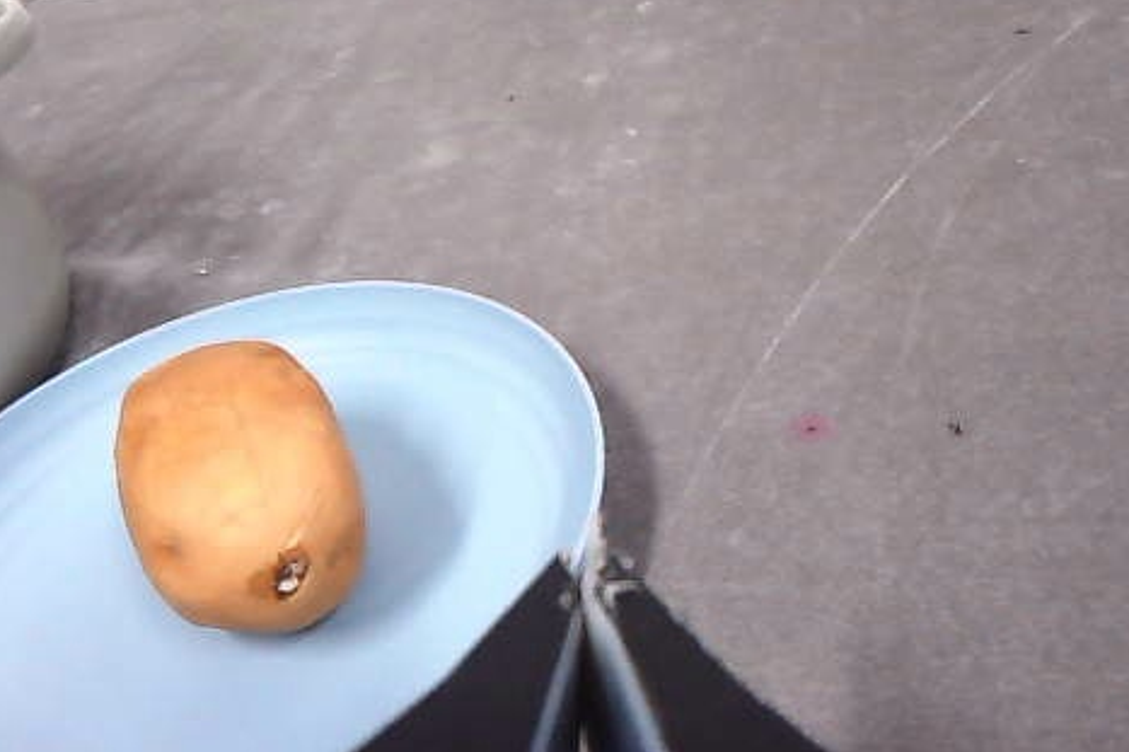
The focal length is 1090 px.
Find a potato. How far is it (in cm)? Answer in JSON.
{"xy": [238, 479], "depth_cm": 24.0}
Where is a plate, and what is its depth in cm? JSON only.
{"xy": [1, 661], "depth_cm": 28.0}
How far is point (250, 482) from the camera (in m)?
0.239
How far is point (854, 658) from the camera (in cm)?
24.3
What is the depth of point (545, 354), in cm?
31.5
